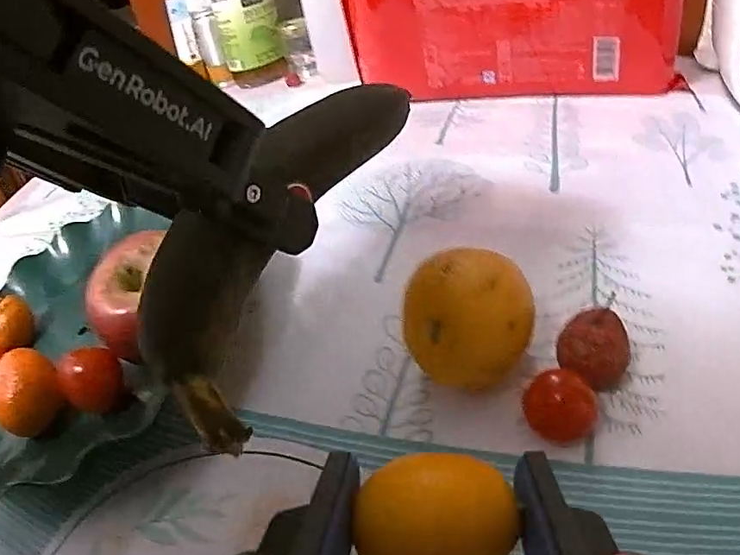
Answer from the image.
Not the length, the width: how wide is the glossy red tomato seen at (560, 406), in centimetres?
About 2.9 cm, judging by the image.
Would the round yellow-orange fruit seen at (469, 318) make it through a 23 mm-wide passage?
no
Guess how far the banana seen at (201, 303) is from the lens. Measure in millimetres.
About 138 mm from the camera.
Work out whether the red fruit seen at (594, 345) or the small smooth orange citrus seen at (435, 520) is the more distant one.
The red fruit is further.
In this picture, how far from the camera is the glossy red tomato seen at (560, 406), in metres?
Somewhere near 0.180 m.
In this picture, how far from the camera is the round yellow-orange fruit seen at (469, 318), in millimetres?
Estimated at 186 mm.
